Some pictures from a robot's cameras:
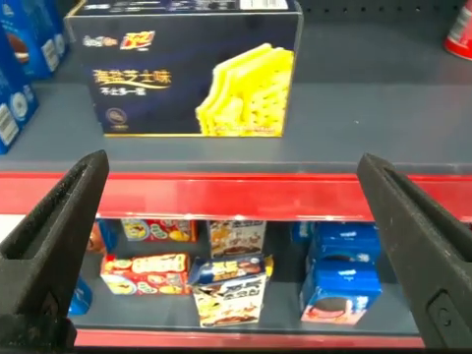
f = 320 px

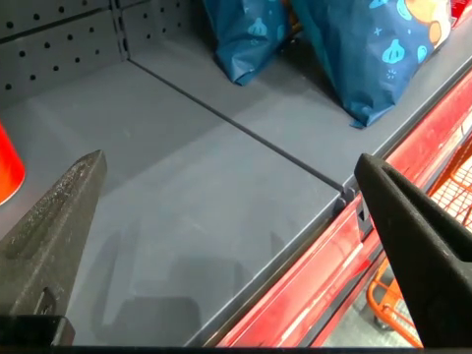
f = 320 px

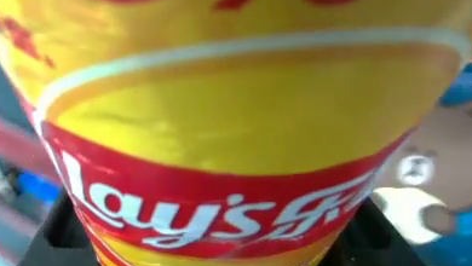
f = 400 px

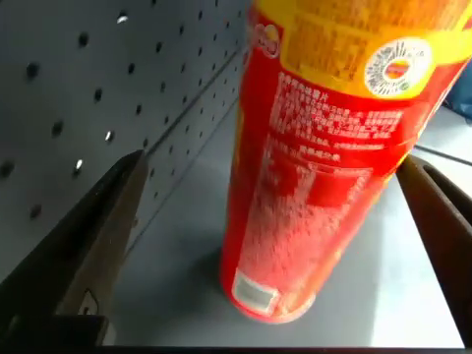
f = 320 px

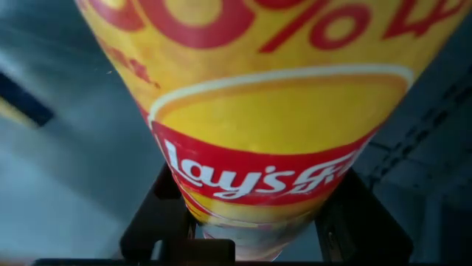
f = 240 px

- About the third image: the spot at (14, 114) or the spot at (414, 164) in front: the spot at (414, 164)
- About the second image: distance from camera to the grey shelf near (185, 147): 0.25 m
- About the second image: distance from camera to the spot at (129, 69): 0.33 m
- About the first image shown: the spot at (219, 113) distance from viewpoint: 0.27 m
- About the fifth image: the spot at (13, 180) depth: 0.35 m
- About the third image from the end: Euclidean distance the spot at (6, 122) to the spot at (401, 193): 0.36 m
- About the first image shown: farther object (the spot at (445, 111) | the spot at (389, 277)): the spot at (389, 277)
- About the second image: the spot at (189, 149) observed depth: 0.25 m
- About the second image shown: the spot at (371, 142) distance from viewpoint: 0.27 m
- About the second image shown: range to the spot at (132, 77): 0.32 m
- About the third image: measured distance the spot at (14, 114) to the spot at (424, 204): 0.37 m
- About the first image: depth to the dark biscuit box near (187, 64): 0.24 m
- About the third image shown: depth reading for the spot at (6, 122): 0.38 m
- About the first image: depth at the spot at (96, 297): 0.57 m
